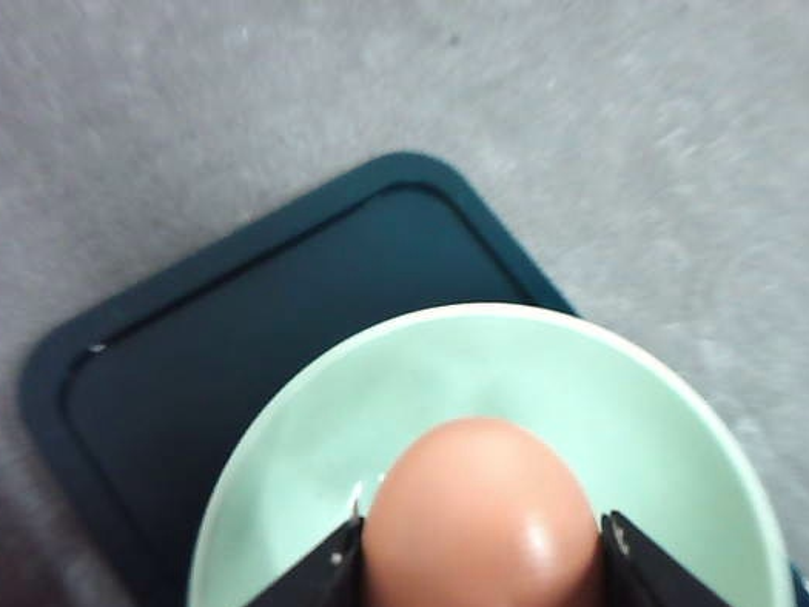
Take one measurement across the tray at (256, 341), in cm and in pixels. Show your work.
Real size ≈ 16.8 cm
Edges: (81, 518), (469, 187)
Apparent size = √((469 − 81)² + (518 − 187)²) = 510 px
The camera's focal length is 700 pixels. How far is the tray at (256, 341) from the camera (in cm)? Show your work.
Distance from the camera = focal length × real size ÷ apparent size = 700 × 16.8 ÷ 510 = 23.1 cm
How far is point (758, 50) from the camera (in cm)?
32.1
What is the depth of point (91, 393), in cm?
21.9
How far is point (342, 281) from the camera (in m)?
0.246
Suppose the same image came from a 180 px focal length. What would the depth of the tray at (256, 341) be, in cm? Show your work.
Distance from the camera = focal length × real size ÷ apparent size = 180 × 16.8 ÷ 510 = 5.9 cm
